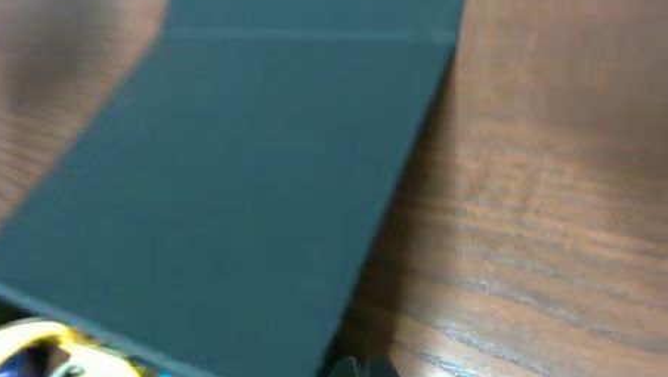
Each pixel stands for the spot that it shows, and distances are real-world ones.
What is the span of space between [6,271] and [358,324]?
16.9 cm

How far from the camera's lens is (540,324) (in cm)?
19.4

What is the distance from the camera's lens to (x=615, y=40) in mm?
201

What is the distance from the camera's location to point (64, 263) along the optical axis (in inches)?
8.77

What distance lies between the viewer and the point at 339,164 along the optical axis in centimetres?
20.7

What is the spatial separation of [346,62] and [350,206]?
90 mm

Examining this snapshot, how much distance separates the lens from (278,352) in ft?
0.53

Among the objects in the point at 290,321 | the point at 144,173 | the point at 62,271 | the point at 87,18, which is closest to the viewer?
the point at 290,321

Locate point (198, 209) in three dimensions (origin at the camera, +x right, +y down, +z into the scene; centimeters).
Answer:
(-6.0, 1.0, 21.7)

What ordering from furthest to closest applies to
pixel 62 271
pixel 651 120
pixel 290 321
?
pixel 62 271
pixel 651 120
pixel 290 321

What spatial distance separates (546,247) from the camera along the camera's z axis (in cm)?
19.8

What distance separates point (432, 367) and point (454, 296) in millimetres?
34

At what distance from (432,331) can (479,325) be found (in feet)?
0.07

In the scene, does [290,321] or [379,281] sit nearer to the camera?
[290,321]

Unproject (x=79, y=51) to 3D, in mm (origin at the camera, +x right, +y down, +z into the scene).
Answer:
(-186, -100, 364)

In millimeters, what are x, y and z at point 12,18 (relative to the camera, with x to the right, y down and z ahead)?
(-263, -139, 411)

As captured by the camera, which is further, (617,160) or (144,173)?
(144,173)

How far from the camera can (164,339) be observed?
0.18m

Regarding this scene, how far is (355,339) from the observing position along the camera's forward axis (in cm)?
23.0

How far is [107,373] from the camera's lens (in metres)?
0.22

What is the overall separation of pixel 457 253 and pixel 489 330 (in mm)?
36

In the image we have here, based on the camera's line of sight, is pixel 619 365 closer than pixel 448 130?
Yes

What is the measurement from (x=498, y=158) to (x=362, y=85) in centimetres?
7.3
